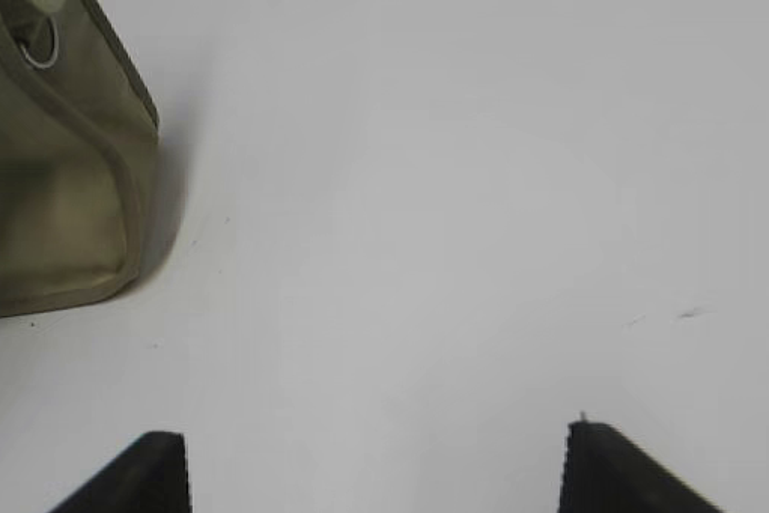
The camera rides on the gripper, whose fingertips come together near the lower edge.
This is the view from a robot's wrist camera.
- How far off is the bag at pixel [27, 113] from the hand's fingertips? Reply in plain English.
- Straight-line range from the fingertips to the bag at pixel [27, 113]: 13.3 inches.
